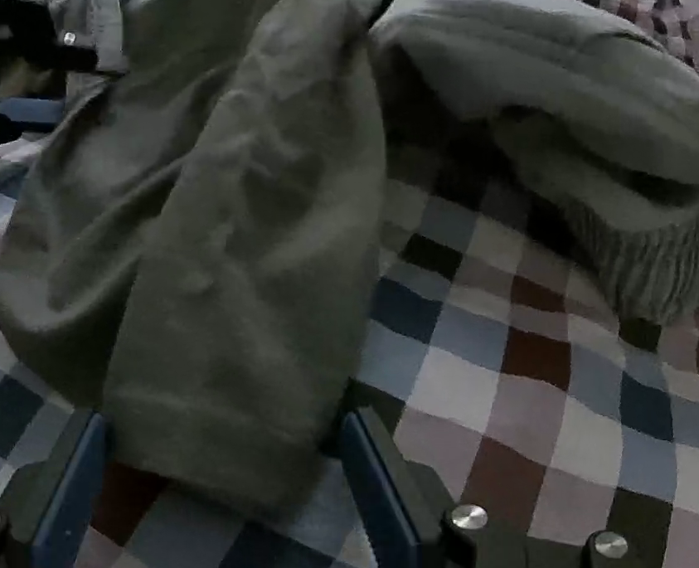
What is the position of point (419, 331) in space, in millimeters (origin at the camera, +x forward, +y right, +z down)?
(173, 24, 16)

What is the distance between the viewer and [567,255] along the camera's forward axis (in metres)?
0.23

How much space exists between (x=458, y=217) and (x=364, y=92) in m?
0.08

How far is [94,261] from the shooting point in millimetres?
151

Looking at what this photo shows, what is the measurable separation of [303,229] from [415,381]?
58mm

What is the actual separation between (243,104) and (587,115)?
0.408ft

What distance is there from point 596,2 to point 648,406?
546mm

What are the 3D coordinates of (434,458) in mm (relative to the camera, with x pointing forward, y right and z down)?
(140, 26, 49)

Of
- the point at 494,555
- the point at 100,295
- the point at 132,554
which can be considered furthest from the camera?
the point at 100,295

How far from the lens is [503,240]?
0.23m

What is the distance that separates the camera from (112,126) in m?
0.20

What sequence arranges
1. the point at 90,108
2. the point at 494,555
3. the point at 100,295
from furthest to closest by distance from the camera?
1. the point at 90,108
2. the point at 100,295
3. the point at 494,555

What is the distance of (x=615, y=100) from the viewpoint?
0.525 feet

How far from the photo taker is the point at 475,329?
0.18m

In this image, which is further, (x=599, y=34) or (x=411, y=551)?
(x=599, y=34)

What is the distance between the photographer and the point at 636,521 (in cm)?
12.9

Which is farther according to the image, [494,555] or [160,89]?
[160,89]

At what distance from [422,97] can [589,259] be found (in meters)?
0.11

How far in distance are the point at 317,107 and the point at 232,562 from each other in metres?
0.14

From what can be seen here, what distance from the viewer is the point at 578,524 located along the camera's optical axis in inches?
5.09

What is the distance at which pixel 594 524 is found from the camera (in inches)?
5.09

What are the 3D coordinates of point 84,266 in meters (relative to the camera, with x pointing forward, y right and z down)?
(0.150, -0.086, -0.006)

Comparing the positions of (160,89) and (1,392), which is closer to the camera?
(1,392)
